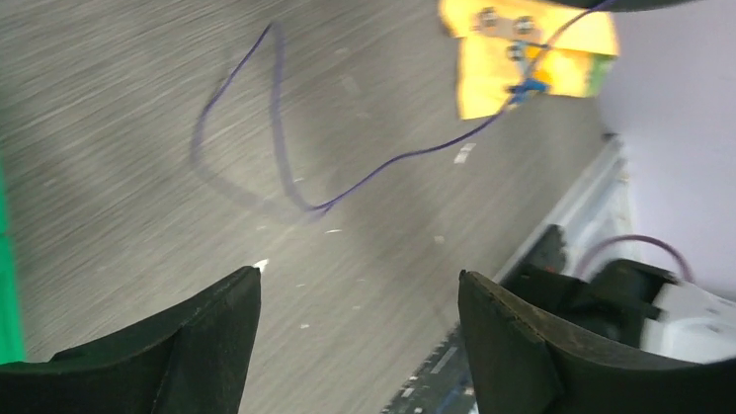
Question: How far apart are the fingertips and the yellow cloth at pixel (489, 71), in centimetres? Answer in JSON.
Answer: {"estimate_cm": 34.4}

